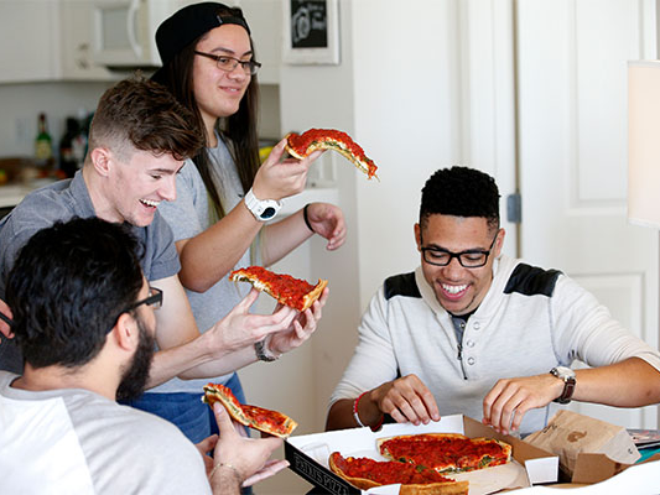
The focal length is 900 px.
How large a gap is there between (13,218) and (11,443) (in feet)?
2.00

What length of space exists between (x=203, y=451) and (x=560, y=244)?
1.93m

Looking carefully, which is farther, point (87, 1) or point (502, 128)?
point (87, 1)

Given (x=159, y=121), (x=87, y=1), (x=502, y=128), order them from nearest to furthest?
1. (x=159, y=121)
2. (x=502, y=128)
3. (x=87, y=1)

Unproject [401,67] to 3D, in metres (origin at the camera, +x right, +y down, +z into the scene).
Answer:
(0.26, -0.65, 3.23)

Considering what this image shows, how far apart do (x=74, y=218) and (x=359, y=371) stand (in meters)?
0.99

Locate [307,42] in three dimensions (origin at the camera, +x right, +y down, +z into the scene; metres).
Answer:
(-0.08, -0.77, 3.37)

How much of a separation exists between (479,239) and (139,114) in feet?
2.89

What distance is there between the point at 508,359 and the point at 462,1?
146 cm

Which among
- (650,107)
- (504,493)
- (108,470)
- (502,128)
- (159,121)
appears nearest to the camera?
(108,470)

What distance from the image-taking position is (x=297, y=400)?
356 cm

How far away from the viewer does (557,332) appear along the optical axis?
227 cm

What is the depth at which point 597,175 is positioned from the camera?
10.6 feet

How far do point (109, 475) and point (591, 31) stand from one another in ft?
8.14

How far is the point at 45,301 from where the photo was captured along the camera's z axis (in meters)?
1.40

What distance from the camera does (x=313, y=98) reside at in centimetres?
344

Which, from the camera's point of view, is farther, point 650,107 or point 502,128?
point 502,128

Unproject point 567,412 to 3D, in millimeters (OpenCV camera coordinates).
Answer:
(494, 343, 1879)

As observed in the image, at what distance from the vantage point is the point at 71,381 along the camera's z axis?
1435 mm

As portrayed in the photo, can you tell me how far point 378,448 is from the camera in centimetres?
190

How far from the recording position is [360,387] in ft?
7.37

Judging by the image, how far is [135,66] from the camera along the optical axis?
5.03 metres

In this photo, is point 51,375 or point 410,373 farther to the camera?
point 410,373
